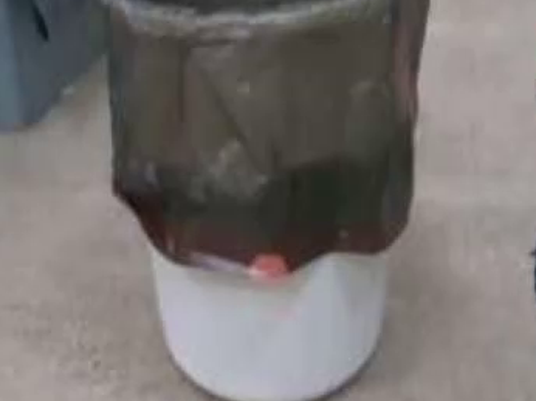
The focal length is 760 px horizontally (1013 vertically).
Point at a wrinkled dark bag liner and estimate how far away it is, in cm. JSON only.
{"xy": [264, 22], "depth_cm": 41.5}
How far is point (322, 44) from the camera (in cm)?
42.9
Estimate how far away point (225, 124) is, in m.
0.440
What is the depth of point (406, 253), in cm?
70.0
